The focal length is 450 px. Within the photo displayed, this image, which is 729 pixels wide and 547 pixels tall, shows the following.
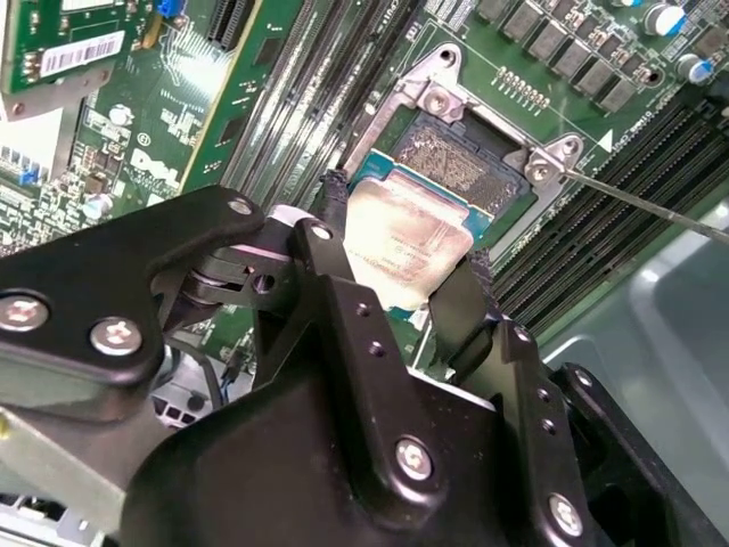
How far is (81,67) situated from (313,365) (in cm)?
10.5

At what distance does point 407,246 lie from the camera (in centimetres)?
14.6

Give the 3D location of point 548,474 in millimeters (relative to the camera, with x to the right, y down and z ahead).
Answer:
(30, 33, 73)

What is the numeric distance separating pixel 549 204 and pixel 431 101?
2.52 inches

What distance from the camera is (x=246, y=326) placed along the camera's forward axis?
232mm

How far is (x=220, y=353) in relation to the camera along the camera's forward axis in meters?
0.246

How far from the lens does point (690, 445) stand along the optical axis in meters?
0.141

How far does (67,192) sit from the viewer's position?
19.5 cm

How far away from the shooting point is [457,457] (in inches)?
2.96

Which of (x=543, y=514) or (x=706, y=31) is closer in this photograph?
(x=543, y=514)

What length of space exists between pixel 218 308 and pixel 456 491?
0.205 feet

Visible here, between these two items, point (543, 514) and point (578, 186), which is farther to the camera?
point (578, 186)

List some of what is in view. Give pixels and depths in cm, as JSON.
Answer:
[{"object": "thin metal locking lever", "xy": [649, 209], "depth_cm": 12.6}]

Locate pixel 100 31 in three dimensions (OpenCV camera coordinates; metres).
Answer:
(-0.069, -0.063, 0.118)

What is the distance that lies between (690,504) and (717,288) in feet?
0.349

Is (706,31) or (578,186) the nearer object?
(706,31)

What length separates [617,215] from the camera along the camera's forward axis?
17.8cm

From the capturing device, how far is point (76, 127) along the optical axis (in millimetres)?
177
